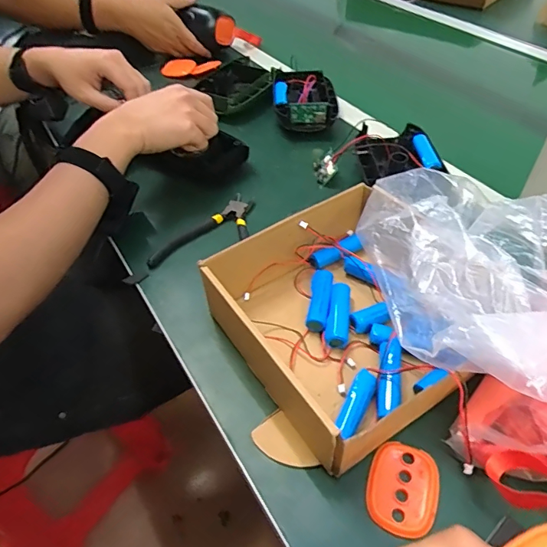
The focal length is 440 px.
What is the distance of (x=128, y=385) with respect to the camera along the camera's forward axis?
26.11 inches

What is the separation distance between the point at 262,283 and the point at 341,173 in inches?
8.75

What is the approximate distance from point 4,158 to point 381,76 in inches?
41.28

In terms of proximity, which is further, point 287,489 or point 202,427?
point 202,427

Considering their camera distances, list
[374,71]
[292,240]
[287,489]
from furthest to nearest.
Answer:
[374,71]
[292,240]
[287,489]

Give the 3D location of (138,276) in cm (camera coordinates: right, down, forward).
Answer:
(-14.7, 0.3, 48.3)

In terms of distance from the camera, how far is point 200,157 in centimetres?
58.6

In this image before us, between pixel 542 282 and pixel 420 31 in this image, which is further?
pixel 420 31

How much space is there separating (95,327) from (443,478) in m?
0.450

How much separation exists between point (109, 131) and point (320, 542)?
44.5 centimetres

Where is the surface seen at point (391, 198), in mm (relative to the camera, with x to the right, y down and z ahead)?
(113, -71, 423)

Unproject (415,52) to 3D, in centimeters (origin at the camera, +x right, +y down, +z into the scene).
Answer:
(35.8, -55.7, 112.0)

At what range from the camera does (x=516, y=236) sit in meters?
0.386

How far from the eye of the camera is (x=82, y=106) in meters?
0.685

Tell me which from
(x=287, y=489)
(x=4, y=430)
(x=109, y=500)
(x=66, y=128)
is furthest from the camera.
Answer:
(x=109, y=500)

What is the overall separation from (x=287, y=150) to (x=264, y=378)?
15.68 inches

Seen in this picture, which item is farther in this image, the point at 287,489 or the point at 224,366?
the point at 224,366

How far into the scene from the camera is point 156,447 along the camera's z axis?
1.079 meters

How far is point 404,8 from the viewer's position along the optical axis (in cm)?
109.7

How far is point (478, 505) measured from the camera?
0.324m

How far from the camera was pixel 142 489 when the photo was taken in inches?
42.18

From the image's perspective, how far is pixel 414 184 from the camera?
0.434 m

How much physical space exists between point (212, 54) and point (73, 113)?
1.041ft
